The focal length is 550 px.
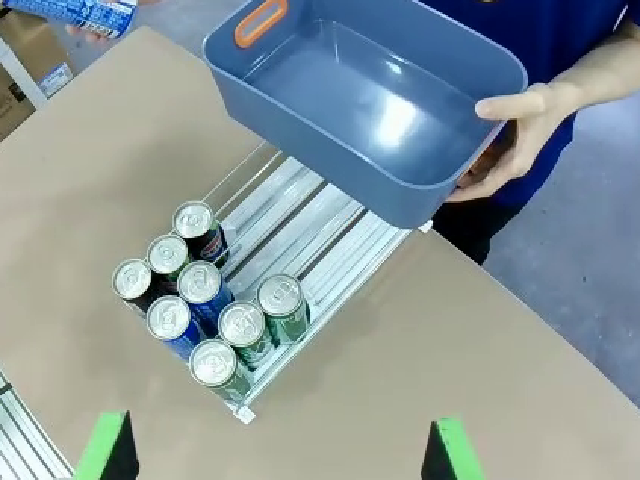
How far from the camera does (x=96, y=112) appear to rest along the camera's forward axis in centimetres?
90.7

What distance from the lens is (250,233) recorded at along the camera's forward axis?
783 millimetres

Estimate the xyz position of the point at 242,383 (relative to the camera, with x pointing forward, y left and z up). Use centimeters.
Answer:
(65.1, 9.3, -17.4)

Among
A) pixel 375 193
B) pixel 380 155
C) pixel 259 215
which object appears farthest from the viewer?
pixel 259 215

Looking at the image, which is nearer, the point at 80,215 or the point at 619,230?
the point at 80,215

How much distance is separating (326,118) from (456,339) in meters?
0.34

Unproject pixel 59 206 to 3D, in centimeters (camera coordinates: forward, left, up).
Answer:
(83.0, 42.1, 5.9)

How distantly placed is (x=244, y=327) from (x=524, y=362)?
1.239 feet

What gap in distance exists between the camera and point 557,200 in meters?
1.77

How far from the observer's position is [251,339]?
580 mm

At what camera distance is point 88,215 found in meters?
0.82

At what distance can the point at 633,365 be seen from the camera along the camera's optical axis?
1.53 metres

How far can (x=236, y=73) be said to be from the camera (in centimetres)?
59.0

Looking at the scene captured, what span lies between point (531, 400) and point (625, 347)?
1140 millimetres

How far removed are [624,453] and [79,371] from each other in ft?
2.53

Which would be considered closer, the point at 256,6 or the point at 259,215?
the point at 256,6

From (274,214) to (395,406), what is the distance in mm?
319

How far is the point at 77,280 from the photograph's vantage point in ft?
2.53

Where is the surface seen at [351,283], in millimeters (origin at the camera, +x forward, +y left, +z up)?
(744, -43, -59)

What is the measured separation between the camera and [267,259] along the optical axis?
0.76 m

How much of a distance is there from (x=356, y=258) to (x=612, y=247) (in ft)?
4.37

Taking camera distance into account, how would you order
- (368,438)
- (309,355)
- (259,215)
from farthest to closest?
(259,215)
(309,355)
(368,438)

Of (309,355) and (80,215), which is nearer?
(309,355)
